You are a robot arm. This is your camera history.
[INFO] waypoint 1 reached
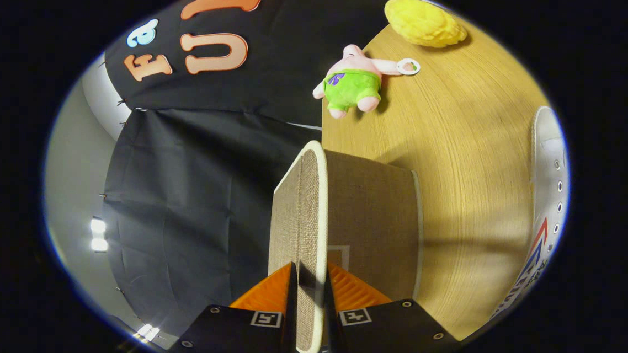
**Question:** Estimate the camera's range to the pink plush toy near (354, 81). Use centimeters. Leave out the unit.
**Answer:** 34.2

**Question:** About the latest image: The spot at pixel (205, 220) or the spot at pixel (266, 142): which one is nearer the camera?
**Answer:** spot at pixel (205, 220)

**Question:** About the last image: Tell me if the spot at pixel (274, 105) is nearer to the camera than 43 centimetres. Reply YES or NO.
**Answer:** NO

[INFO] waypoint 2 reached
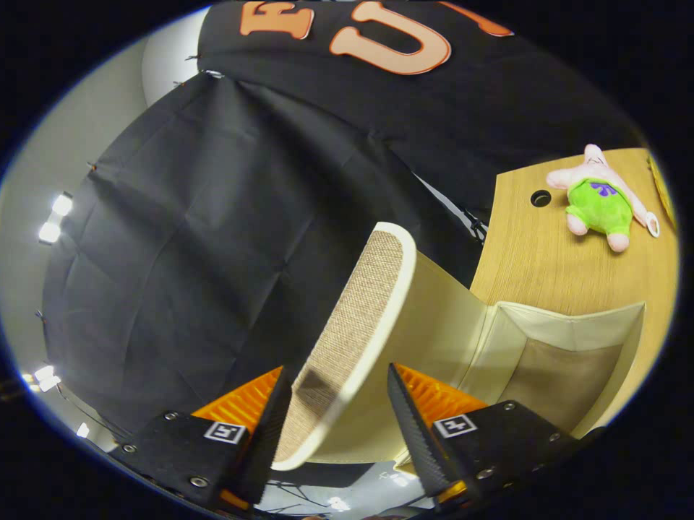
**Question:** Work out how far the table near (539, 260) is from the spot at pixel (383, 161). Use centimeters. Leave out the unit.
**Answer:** 68.1

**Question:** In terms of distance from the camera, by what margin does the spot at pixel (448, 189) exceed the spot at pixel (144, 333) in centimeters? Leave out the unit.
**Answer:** 36.5

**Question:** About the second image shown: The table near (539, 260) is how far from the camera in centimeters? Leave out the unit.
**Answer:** 37.3

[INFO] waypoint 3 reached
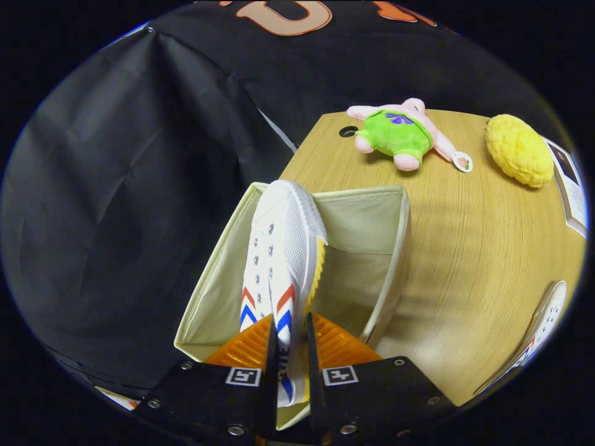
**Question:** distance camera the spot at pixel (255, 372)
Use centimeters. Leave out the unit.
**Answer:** 6.0

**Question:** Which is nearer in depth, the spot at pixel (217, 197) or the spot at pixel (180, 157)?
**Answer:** spot at pixel (180, 157)

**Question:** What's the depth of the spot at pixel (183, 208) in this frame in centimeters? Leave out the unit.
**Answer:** 68.8

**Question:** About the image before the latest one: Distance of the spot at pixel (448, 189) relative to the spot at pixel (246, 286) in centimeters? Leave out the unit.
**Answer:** 89.9

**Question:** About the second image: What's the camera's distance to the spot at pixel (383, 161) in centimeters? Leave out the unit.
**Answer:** 83.3

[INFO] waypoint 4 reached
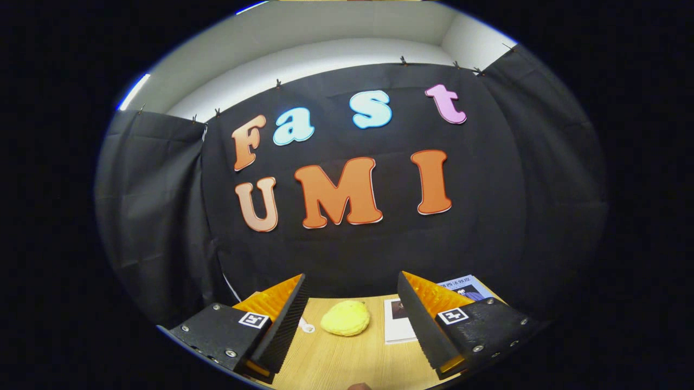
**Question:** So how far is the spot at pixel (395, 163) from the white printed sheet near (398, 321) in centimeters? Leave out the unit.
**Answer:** 68.2

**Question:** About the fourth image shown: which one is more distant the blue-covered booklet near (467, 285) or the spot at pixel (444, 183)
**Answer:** spot at pixel (444, 183)

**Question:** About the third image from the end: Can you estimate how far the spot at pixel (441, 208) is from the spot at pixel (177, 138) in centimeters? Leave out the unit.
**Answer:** 115.7

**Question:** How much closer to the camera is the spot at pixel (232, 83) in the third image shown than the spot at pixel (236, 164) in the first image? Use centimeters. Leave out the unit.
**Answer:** 25.5

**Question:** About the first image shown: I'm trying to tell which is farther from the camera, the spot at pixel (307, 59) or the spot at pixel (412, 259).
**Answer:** spot at pixel (307, 59)

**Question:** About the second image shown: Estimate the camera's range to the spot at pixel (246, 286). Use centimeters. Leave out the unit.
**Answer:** 68.7

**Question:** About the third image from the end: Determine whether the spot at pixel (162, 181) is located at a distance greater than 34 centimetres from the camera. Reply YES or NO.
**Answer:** YES

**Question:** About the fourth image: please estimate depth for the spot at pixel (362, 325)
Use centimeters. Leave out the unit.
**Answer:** 41.4

